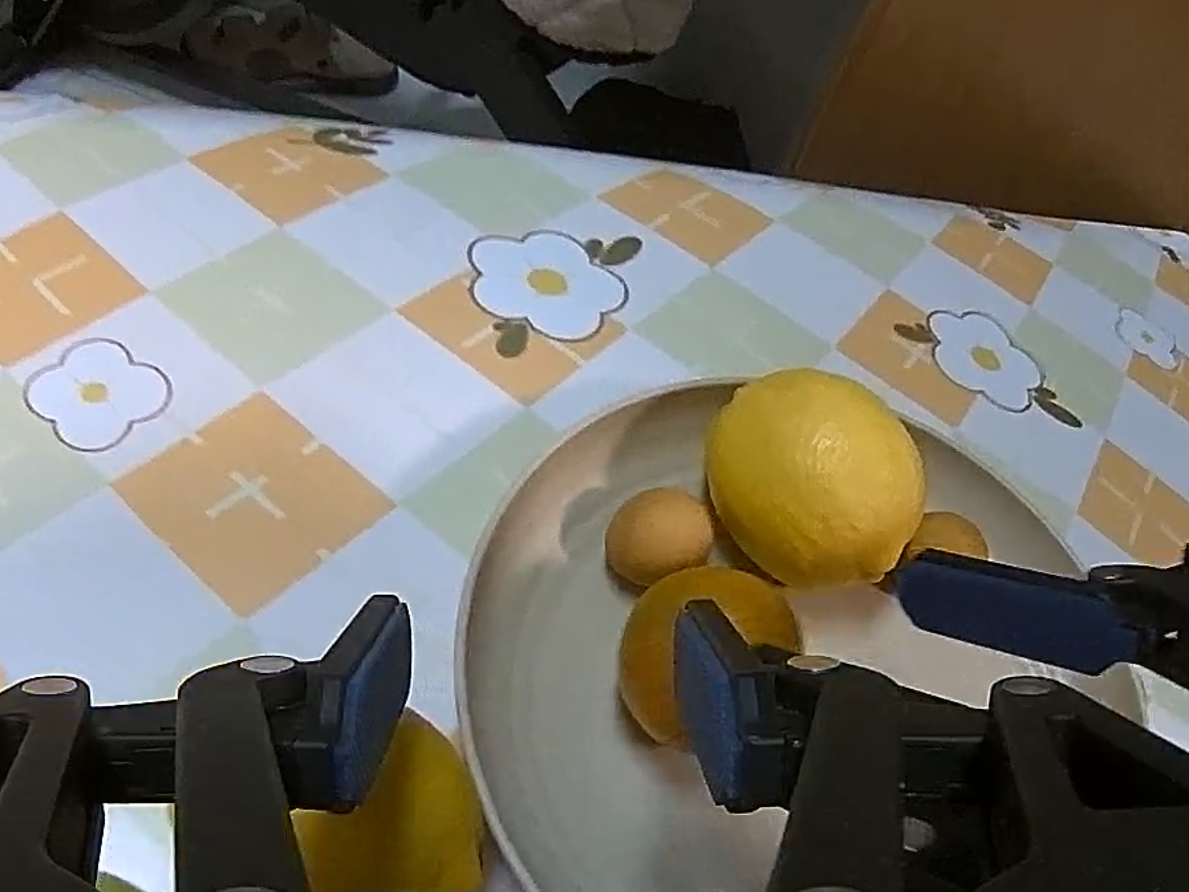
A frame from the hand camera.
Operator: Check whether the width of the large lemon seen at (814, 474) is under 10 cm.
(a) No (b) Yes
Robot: b
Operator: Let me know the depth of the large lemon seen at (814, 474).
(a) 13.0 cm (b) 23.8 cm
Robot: b
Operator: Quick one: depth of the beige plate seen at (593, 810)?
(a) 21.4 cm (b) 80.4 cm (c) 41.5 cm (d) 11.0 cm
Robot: a
